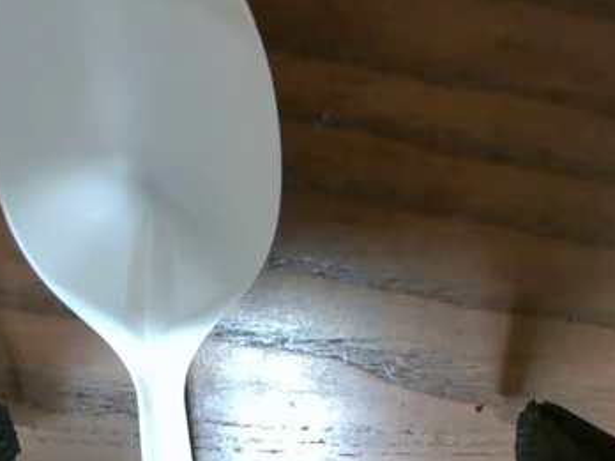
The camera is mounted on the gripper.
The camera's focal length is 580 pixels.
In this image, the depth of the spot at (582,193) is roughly 3.6 inches.
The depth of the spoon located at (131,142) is 3.0 inches.
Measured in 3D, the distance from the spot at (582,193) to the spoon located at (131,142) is 2.7 inches.
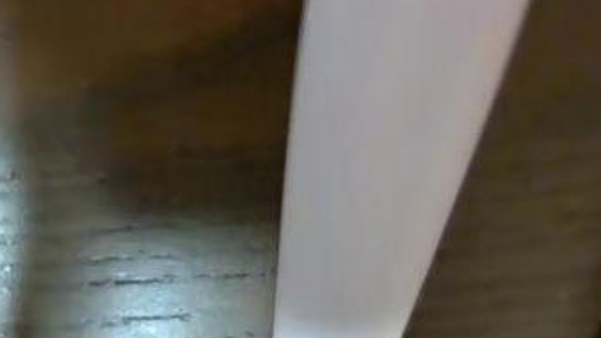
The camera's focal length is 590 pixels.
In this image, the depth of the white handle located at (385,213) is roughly 3.0 inches.
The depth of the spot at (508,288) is 3.4 inches.
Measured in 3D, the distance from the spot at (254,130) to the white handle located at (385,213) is 0.8 inches.
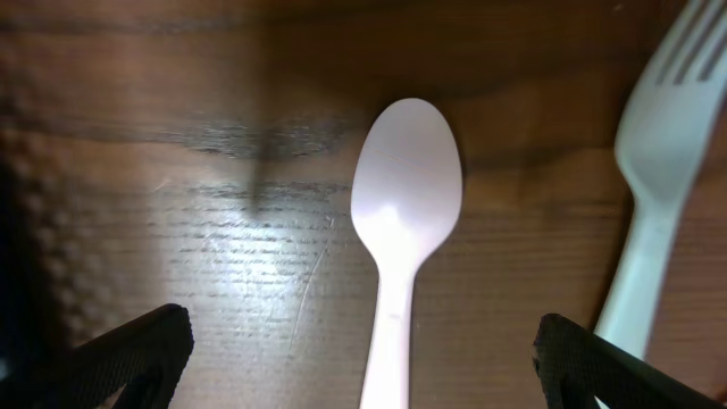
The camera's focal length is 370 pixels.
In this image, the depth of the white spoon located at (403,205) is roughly 4.7 inches.
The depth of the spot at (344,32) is 3.9 inches.
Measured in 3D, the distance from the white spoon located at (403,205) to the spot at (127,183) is 3.5 inches.
